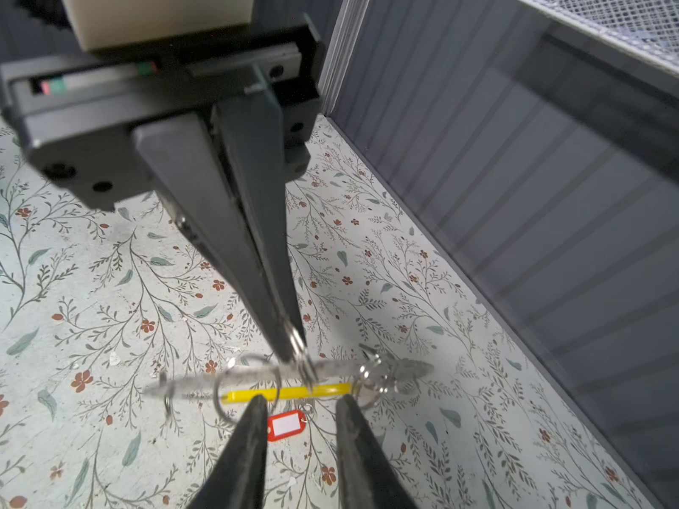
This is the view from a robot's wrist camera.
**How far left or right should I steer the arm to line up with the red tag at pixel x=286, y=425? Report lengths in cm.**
1.7 cm to the left.

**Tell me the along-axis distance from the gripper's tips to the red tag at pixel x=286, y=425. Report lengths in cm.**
13.4 cm.

